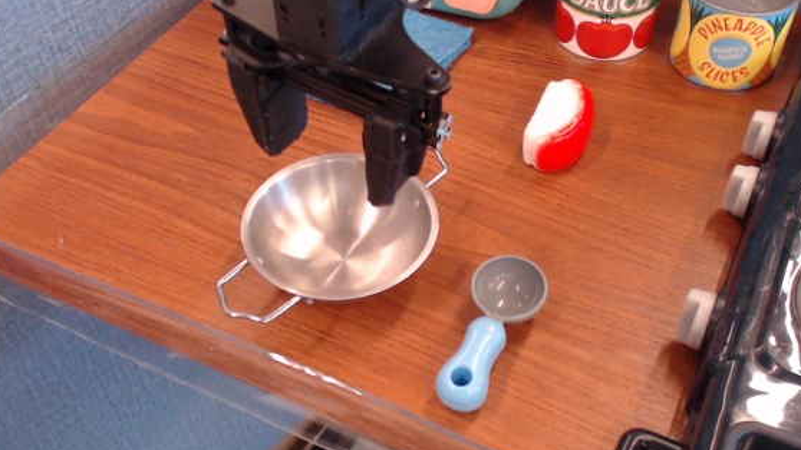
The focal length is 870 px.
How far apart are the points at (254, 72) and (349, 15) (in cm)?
5.4
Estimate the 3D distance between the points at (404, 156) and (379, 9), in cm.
5.3
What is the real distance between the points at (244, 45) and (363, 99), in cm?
5.3
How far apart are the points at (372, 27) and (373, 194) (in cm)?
6.5
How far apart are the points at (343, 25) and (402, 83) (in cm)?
2.8
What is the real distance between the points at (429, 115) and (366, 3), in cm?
4.4
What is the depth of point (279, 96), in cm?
34.8
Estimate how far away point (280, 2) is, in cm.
29.5
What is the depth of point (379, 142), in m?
0.310
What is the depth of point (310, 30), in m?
0.296
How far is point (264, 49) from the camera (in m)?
0.333
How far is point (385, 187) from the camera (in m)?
0.328
